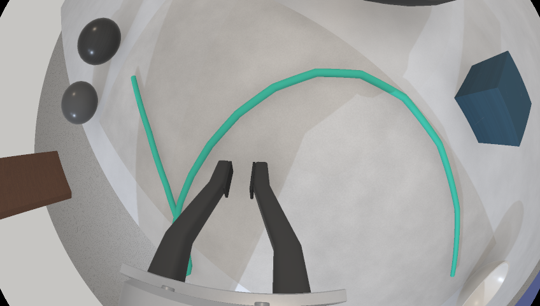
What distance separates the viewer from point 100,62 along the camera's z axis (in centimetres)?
13.0

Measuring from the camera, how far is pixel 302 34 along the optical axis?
11.1cm

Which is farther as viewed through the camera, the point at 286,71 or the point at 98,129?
the point at 98,129

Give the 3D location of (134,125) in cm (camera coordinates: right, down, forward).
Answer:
(-13.0, -2.6, 14.7)

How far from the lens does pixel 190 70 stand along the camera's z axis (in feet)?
0.427

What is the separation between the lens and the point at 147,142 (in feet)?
0.475

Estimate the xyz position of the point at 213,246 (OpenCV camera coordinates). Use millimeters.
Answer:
(-47, 79, 140)

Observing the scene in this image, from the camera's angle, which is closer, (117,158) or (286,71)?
(286,71)

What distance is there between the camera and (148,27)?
137 millimetres

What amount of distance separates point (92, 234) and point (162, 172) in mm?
2235

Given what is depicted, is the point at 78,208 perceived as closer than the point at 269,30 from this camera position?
No

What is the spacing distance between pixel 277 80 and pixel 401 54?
0.308ft

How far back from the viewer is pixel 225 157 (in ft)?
0.427

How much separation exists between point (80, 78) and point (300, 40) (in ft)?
1.101

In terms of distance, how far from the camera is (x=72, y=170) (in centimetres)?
117.6

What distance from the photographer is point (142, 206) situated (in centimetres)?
15.5

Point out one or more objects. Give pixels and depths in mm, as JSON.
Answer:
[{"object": "ball", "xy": [99, 41], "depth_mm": 109}]

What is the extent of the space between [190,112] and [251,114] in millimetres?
50
